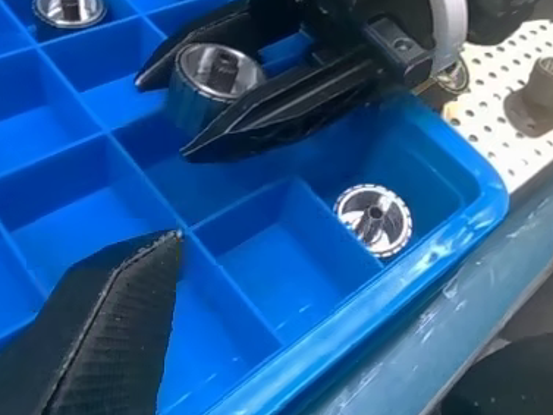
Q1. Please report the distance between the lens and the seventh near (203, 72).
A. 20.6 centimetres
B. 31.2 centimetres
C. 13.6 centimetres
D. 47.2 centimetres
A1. A.

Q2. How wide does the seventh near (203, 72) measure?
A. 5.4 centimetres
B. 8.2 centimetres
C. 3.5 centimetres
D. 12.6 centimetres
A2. C.

